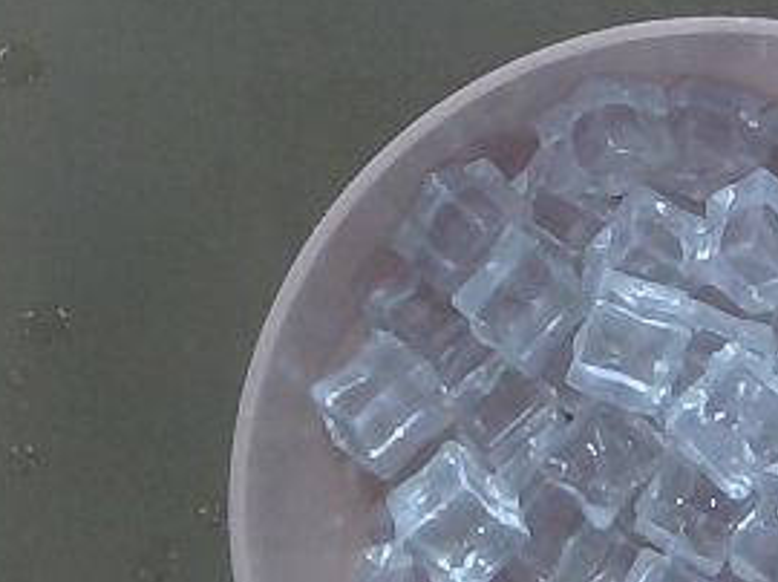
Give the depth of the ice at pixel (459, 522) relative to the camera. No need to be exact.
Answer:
I'd estimate 12 inches.
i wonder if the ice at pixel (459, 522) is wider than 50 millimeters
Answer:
nope
